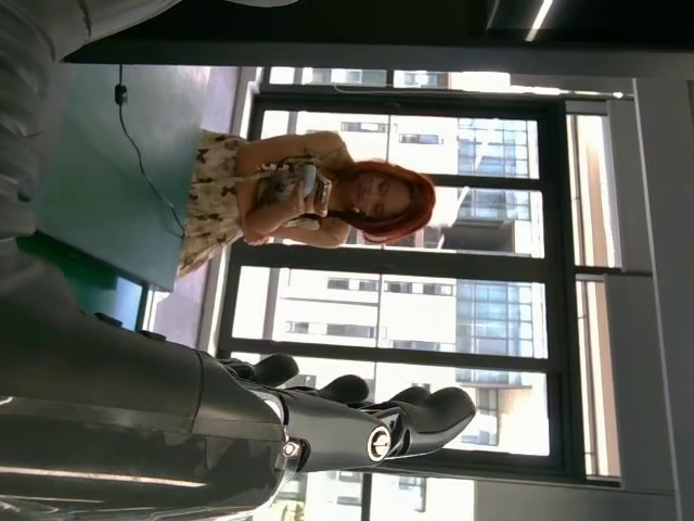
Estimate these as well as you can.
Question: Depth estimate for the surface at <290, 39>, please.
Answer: 0.467 m

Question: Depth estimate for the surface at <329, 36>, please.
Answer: 0.463 m

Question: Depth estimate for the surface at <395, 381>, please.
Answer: 2.863 m

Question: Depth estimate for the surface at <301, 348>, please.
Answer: 2.976 m

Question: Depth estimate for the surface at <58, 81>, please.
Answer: 0.510 m

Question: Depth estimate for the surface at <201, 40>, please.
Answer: 0.477 m

